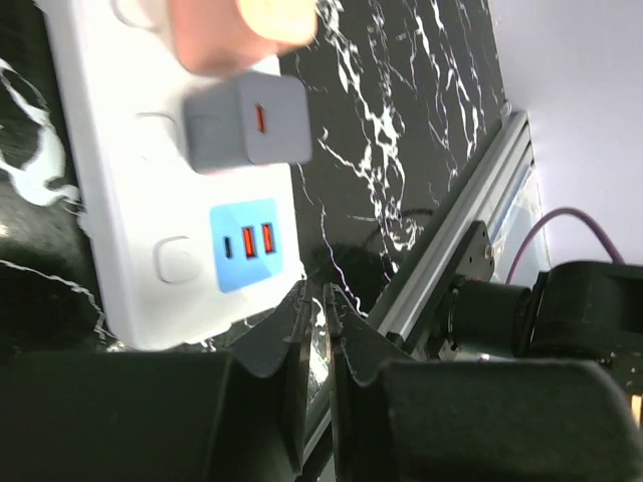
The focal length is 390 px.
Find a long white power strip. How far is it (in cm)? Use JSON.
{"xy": [179, 278], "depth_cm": 13.8}
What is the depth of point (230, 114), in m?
0.117
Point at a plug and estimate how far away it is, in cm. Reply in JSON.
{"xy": [246, 121], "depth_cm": 11.5}
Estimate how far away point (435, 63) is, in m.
0.328
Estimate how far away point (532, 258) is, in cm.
57.2
